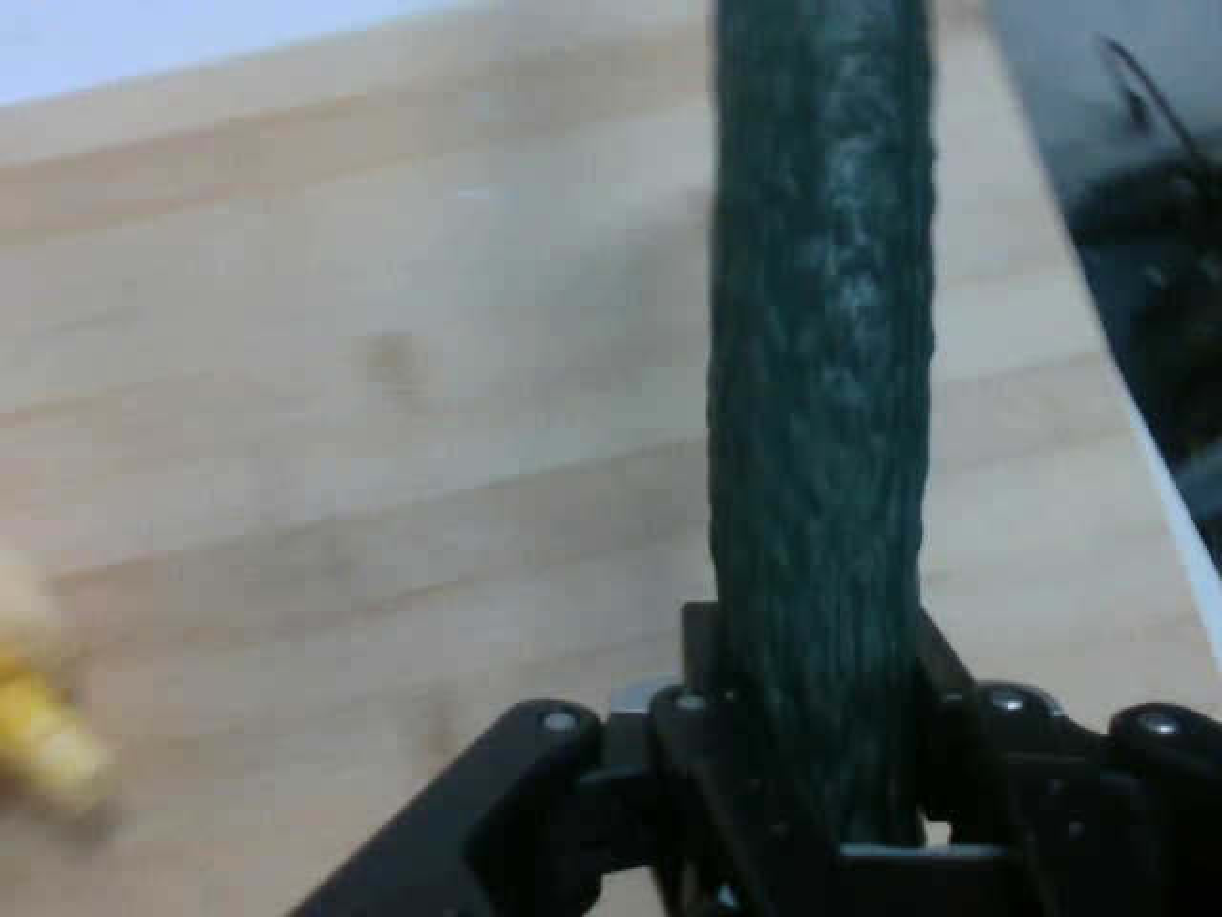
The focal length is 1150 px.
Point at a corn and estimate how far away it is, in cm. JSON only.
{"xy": [42, 734], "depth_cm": 26.0}
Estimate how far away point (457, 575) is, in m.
0.30
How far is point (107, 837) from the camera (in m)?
0.29
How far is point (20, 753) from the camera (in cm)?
25.9
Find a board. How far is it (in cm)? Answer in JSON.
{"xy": [346, 423], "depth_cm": 31.0}
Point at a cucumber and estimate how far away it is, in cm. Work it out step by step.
Position in the image: (821, 402)
Opposite edges: (708, 419), (928, 422)
Size in the image = √((928 − 708)² + (422 − 419)²) = 220 px
Real size ≈ 2.8 cm
Depth = focal length × real size ÷ size in the image = 1150 × 2.8 ÷ 220 = 14.6 cm
